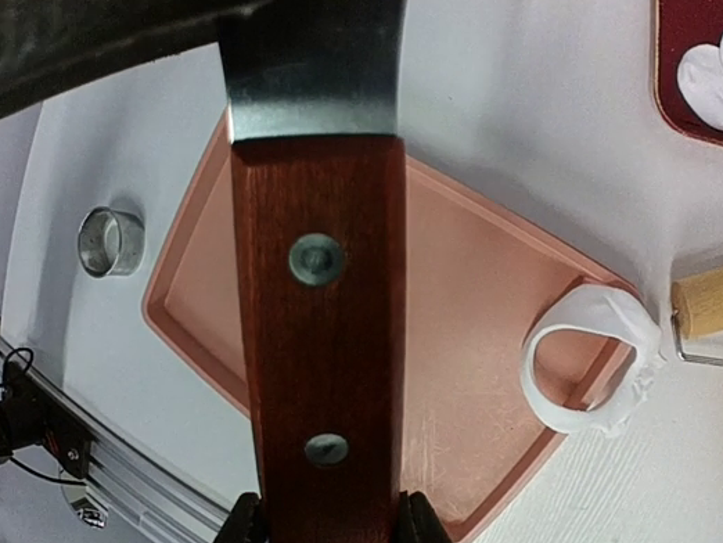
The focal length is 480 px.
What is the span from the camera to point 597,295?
0.864ft

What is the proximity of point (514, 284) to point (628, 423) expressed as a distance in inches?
5.25

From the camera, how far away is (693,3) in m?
0.267

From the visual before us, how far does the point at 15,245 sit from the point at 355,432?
0.662 m

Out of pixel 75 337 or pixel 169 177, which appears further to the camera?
pixel 75 337

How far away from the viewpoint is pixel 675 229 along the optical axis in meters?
0.282

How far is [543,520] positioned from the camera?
31.2 cm

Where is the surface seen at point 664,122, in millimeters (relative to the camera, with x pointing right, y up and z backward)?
(217, 105, -283)

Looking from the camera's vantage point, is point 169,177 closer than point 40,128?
Yes

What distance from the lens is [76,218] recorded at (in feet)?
1.572

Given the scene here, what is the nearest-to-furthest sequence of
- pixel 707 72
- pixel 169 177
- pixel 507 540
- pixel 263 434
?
pixel 263 434 < pixel 707 72 < pixel 507 540 < pixel 169 177

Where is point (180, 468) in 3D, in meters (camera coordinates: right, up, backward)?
(-0.180, -0.199, -0.428)

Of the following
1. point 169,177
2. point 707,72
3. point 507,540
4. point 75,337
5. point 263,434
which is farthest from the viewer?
point 75,337

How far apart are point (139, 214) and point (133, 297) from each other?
0.084m

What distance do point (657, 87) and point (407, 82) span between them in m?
0.188

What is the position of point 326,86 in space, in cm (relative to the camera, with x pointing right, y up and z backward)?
(-0.4, 2.3, -5.7)

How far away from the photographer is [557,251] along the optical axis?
28.1 cm

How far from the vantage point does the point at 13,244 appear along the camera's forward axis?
53.3 centimetres

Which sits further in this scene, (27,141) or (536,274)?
(27,141)

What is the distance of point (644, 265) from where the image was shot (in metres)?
0.291

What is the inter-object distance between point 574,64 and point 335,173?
325 mm

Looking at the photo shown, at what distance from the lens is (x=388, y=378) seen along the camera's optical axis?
65 mm

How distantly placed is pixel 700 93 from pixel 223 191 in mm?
382
